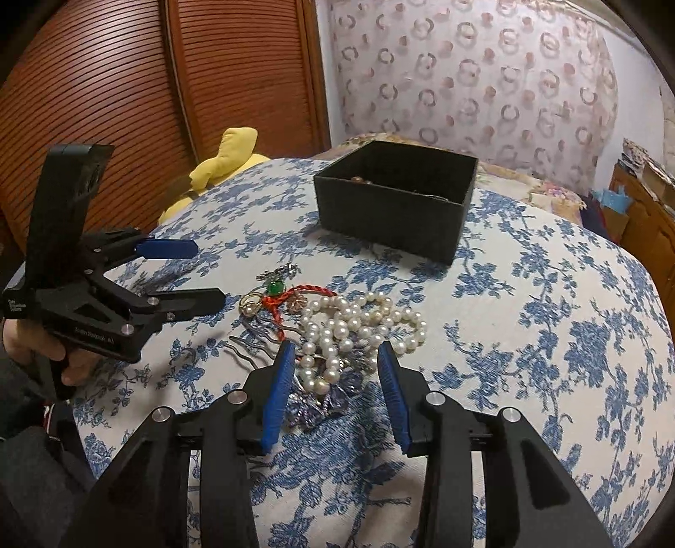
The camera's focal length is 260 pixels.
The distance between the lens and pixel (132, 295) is 11.3 cm.
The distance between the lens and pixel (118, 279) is 24.2 cm.
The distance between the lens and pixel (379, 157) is 28.6 cm.
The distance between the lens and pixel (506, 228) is 22.8 cm.
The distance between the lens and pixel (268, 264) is 22.3 cm.
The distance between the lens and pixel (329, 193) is 21.4 cm.
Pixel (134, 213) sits 64.8 cm from the camera.
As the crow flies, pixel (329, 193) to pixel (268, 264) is 8.2 cm.
